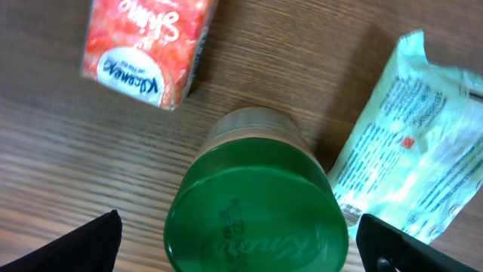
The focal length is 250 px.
gap between jaw tips and the red snack packet located at column 146, row 33, in cm? Reply in plain English.
The red snack packet located at column 146, row 33 lies roughly 9.8 centimetres from the fingertips.
how far do I still have to push forward to be even with the teal packet located at column 406, row 172
Answer in cm. Reply in plain English.
For the fingertips to be even with the teal packet located at column 406, row 172, the arm must advance 4.2 centimetres.
Tell me the gap between the fingertips and the green-lidded jar. Answer in cm. Reply in plain English.
Distance from the claw tips to the green-lidded jar is estimated at 1.7 centimetres.
For alignment with the teal packet located at column 406, row 172, would you move the gripper left or right? Reply in plain English.
The lateral correction needed for the teal packet located at column 406, row 172 is to the right.
